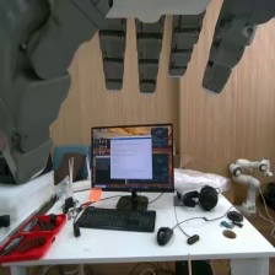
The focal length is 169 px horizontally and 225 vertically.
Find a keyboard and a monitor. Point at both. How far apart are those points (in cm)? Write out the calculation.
Keyboard: pixel (117, 220), depth ≈ 91.9 cm
Monitor: pixel (132, 160), depth ≈ 106.7 cm
Gap in the image plane ≈ 24.5 cm
Depth gap = 106.7 - 91.9 = 14.8 cm
Total distance = √(gap in the image plane² + depth gap²) = √(24.5² + 14.8²) = 28.6 cm
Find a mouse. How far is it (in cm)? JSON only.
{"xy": [165, 236], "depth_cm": 76.7}
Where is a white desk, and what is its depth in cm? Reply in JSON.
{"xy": [183, 247], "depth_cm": 74.1}
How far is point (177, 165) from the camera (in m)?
2.069
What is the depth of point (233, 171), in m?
2.334
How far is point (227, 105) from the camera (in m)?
2.455
